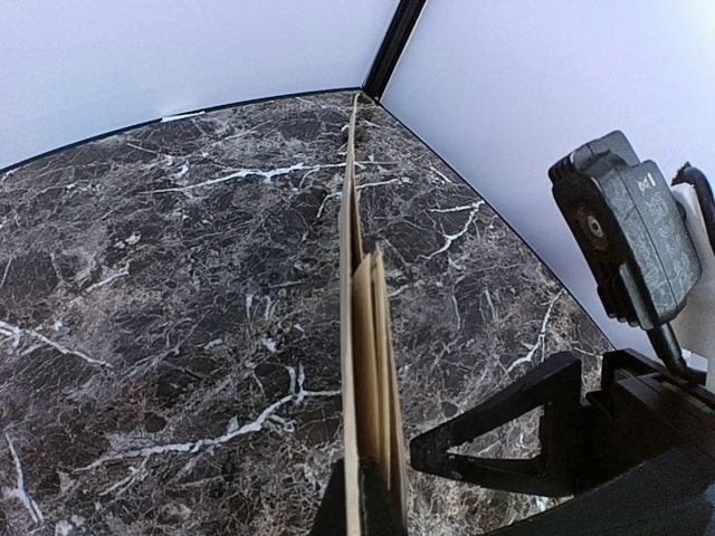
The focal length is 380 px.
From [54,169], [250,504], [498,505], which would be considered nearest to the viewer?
[250,504]

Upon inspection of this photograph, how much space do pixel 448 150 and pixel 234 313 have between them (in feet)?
1.612

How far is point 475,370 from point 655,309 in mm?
299

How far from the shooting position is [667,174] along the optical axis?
37.5 cm

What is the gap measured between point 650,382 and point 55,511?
0.338 metres

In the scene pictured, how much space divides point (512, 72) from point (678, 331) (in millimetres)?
539

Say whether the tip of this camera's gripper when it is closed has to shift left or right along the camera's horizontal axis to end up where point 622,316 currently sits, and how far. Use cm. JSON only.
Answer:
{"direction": "right", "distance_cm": 7.8}

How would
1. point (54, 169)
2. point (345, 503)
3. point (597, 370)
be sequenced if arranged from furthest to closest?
point (597, 370)
point (54, 169)
point (345, 503)

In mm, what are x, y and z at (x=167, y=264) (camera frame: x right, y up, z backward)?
(-162, 5, -319)

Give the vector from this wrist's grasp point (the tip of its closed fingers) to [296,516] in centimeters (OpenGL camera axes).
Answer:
(-3.9, -12.2, -14.2)

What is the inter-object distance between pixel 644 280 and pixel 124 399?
1.006 ft

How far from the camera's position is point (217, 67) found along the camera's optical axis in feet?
1.486

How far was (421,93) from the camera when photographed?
24.92 inches

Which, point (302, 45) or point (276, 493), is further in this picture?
point (302, 45)

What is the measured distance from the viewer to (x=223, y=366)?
0.932ft

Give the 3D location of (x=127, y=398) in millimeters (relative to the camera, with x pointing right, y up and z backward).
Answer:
(-164, -96, -243)

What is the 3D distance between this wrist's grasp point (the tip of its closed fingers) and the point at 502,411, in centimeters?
7.3

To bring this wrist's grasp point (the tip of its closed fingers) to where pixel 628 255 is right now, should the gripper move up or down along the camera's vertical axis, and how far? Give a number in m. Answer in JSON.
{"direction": "up", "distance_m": 0.058}

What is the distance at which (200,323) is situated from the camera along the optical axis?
29.9 centimetres

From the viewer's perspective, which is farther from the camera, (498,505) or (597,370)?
(597,370)

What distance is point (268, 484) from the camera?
0.242 metres

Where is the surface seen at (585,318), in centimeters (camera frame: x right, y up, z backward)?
(33.6, -7.0, -46.8)

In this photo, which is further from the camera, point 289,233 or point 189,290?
point 289,233

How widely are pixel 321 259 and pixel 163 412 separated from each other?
0.678 feet

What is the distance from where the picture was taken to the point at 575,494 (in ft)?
0.426

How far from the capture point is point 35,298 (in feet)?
0.828

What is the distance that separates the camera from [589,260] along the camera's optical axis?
0.107 meters
